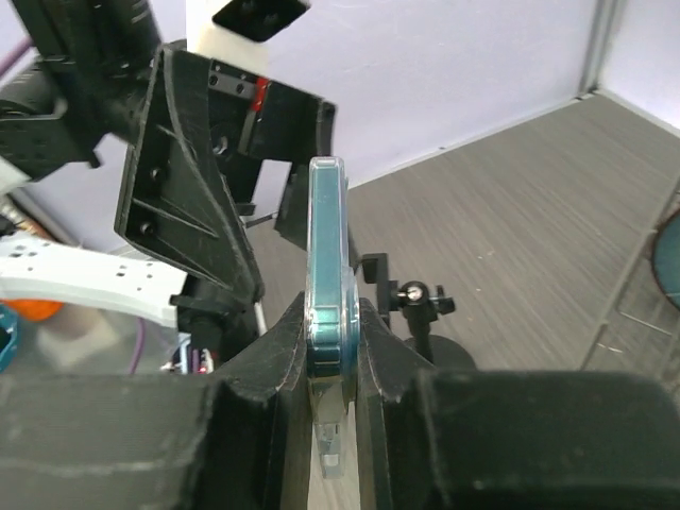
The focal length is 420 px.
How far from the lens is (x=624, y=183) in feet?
2.001

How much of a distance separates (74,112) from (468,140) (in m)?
0.650

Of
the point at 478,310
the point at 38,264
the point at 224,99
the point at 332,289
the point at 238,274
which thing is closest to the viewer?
the point at 332,289

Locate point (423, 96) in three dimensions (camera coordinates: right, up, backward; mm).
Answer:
(146, 283, -741)

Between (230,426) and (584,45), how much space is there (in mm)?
950

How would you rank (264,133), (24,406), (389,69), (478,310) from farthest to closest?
(389,69)
(478,310)
(264,133)
(24,406)

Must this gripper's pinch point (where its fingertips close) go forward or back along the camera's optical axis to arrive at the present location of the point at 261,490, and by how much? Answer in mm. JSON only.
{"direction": "back", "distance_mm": 89}

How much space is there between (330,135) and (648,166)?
0.575 m

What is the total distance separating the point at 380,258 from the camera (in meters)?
0.368

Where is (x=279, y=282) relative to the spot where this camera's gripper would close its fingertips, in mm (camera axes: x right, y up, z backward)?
(-91, -24, -487)

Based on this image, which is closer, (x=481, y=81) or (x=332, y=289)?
(x=332, y=289)

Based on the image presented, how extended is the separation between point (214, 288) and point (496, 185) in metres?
0.465

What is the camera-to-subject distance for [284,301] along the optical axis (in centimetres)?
61.1

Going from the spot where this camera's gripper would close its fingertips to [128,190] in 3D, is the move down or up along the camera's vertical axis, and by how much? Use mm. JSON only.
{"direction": "up", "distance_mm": 50}

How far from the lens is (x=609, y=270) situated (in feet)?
1.714

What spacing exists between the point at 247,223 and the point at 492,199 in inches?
16.91

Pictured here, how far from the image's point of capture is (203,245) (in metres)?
0.206

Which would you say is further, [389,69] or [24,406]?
[389,69]

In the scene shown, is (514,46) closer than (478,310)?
No

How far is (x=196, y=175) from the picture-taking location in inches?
7.60

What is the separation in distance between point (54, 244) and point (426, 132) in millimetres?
631

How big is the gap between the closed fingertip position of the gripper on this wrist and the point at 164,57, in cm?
13.5

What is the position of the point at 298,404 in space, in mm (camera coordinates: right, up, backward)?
(-8, -28, -78)

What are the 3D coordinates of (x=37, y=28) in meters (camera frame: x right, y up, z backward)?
(-0.173, 0.129, -0.234)

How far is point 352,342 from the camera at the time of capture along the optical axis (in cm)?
10.0

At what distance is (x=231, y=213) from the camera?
0.650 feet

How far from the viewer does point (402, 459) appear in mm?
50
